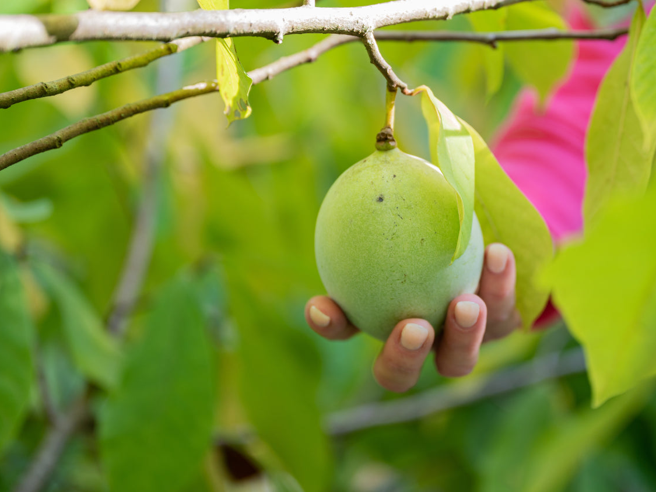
Query: How much is the width of the green fruit?
Result: Approx. 7.3 cm
